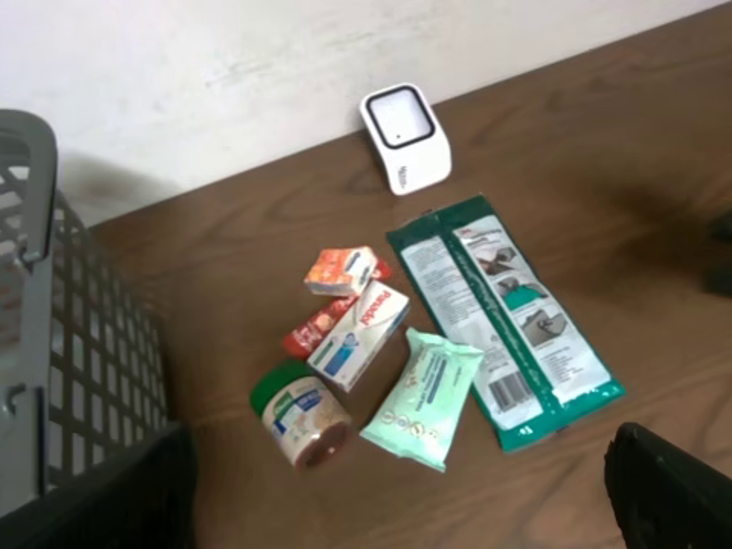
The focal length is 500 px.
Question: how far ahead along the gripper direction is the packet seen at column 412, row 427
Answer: 11.5 in more.

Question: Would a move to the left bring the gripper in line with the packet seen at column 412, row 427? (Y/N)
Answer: N

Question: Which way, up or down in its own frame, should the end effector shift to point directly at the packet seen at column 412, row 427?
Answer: Go down.

